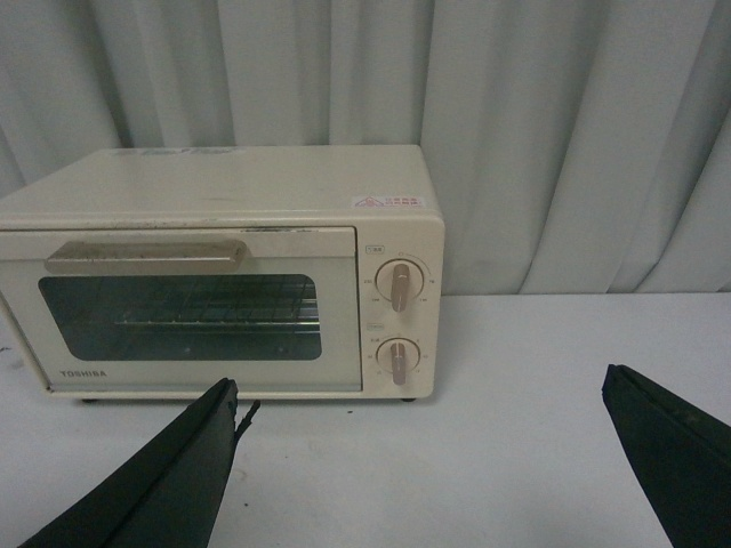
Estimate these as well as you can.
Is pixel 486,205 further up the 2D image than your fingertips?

Yes.

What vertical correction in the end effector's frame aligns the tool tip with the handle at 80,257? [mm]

Down: 72 millimeters.

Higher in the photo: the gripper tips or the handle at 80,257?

The handle at 80,257.

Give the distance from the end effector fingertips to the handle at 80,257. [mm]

295 millimeters.

